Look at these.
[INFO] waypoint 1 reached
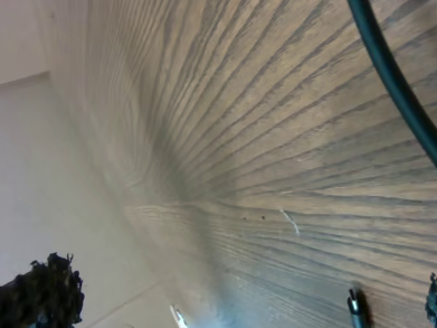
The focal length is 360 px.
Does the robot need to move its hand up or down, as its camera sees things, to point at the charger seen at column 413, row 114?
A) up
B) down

A)

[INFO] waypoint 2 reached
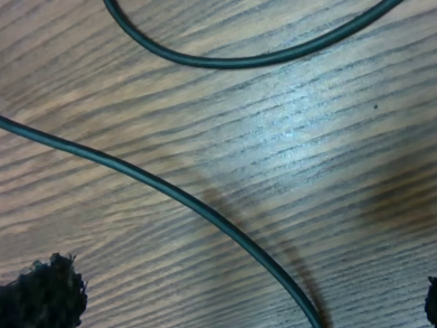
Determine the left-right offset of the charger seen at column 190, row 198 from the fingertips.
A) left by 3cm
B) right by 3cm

A)

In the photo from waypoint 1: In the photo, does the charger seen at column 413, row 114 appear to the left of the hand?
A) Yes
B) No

B)

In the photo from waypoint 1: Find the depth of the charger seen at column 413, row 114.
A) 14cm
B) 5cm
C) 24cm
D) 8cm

D)

